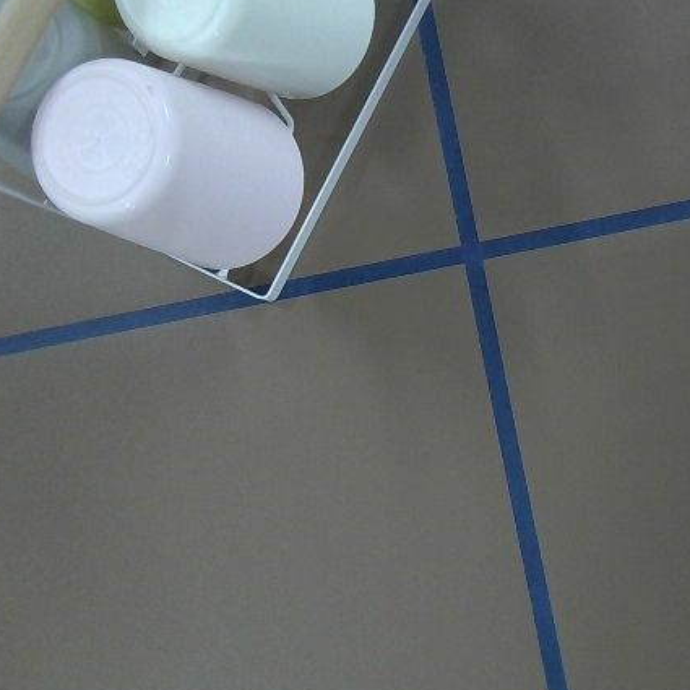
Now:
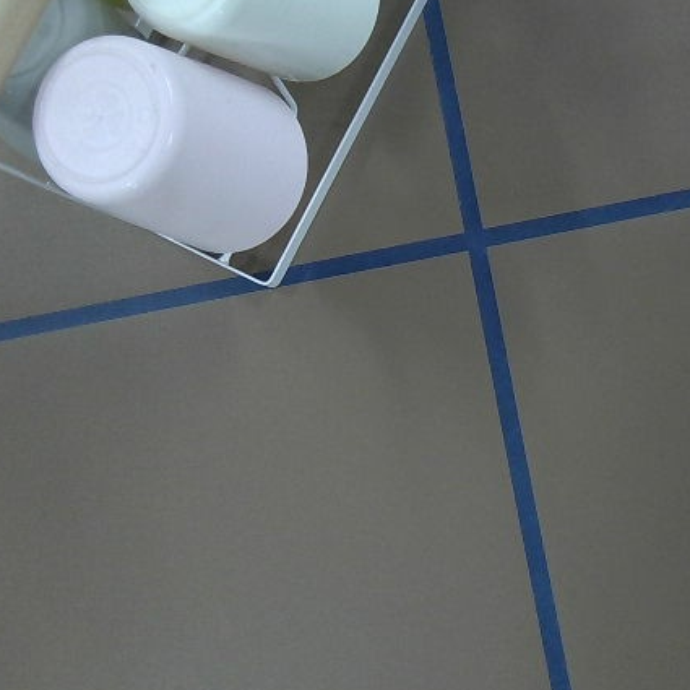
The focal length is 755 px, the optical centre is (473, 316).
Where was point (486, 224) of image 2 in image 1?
[482, 237]
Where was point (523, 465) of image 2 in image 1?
[521, 476]
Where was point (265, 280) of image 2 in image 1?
[263, 294]
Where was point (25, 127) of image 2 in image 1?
[23, 149]
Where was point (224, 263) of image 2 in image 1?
[222, 278]
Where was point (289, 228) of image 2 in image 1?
[287, 242]
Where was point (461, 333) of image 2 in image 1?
[458, 346]
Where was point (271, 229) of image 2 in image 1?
[270, 244]
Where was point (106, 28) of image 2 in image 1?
[103, 50]
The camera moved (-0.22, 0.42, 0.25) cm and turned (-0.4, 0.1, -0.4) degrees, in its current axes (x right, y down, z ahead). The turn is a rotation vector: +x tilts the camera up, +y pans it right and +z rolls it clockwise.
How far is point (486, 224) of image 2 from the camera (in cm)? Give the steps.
In image 1: (482, 237)
Lens distortion: small
Corrected for the turn = (482, 237) rotated by (0.4, -0.1, 0.4) degrees = (481, 232)
Disparity in y = 232 - 224 = 8 px, too small to triangulate
Depth by eye ≈ 40.7 cm
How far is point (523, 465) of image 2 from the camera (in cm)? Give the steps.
In image 1: (521, 476)
Lens distortion: small
Corrected for the turn = (521, 476) rotated by (0.4, -0.1, 0.4) degrees = (519, 471)
Disparity in y = 471 - 465 = 6 px, too small to triangulate
Depth by eye ≈ 39.8 cm
